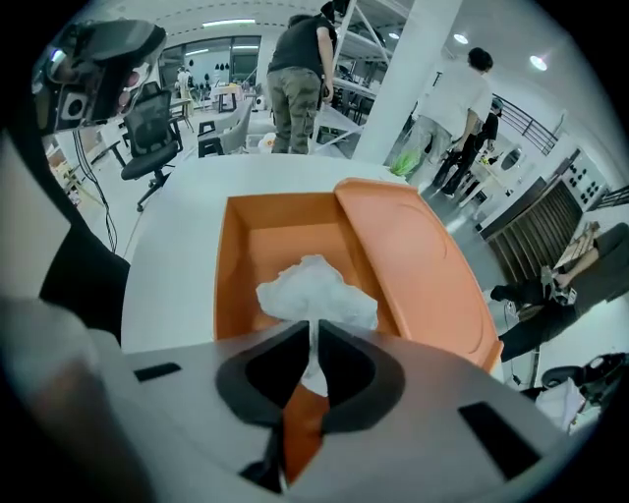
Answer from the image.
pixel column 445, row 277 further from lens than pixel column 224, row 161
nope

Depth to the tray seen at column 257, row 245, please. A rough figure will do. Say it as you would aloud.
seventeen centimetres

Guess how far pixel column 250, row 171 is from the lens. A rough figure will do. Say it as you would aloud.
twenty-six centimetres

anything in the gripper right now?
The jaws are right at the crumpled white material, but I can't tell if they've gripped it.

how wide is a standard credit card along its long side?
It's about 85.6 mm long.

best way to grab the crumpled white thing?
Pinch a raised fold gently.

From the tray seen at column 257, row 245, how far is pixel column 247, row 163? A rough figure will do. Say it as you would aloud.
twenty-two centimetres

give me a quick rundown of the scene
An orange box sits on a white table with its lid leaning off to the right side and a crumpled white item inside. Black gripper jaws are in the foreground. Behind the table is a bright workshop-like room with several people, office chairs and a white pillar.

